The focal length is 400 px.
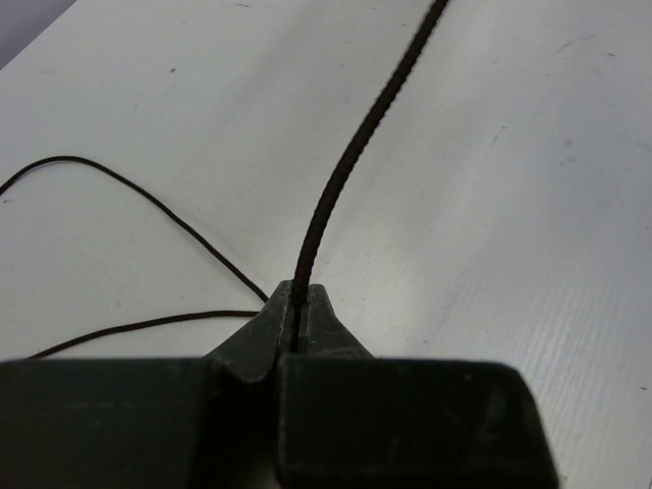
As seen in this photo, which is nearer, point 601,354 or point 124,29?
point 601,354

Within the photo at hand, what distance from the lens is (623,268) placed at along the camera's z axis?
0.257m

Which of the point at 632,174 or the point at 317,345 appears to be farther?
the point at 632,174

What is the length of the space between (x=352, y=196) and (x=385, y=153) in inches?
1.88

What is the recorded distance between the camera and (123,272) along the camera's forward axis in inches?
12.58

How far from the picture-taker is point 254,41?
412mm

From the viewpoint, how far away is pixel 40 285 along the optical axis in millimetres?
328

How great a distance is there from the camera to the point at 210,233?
32.2 centimetres

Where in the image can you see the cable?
(351, 158)

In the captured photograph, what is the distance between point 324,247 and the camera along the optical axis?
30.0cm

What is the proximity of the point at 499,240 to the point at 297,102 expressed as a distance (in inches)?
8.37

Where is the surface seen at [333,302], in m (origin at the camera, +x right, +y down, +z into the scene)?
(0.011, 0.038, 0.281)

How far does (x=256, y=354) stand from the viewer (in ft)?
0.269

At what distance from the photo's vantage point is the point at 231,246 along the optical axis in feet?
1.027

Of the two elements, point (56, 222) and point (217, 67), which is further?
point (217, 67)

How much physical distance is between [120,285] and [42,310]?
0.068m

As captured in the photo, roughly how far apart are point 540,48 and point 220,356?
393 mm

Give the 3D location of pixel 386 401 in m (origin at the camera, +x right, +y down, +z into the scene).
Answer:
(0.006, 0.012, 0.032)
